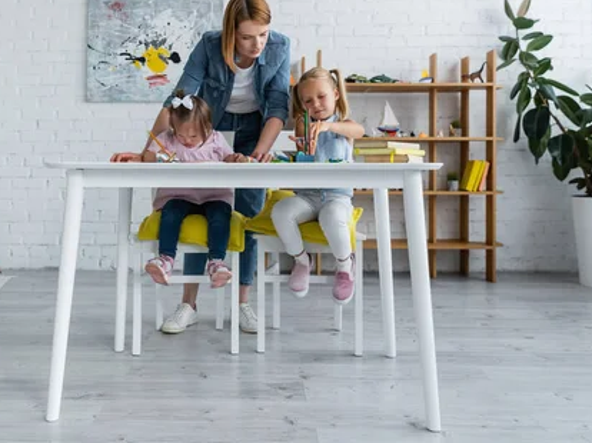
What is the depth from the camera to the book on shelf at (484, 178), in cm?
388.3
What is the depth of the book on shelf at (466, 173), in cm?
393.0
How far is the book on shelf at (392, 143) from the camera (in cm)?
205.7
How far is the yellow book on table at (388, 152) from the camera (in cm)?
203.1
